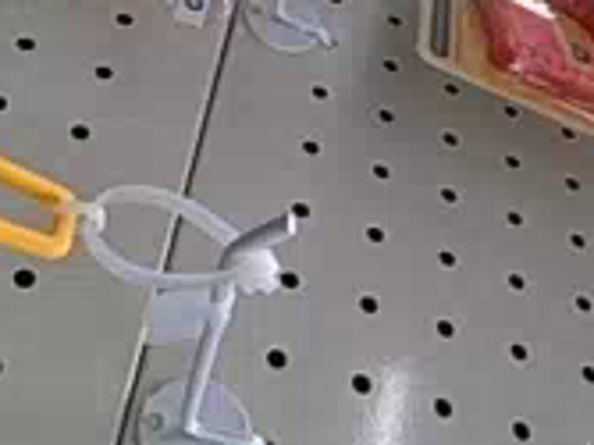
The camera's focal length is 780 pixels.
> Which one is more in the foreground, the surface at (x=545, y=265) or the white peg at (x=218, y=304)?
the white peg at (x=218, y=304)
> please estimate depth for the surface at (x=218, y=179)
27.3 centimeters
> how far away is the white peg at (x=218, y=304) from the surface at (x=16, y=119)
12.9 centimeters
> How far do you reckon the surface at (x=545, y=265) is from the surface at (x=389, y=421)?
10.2 centimeters
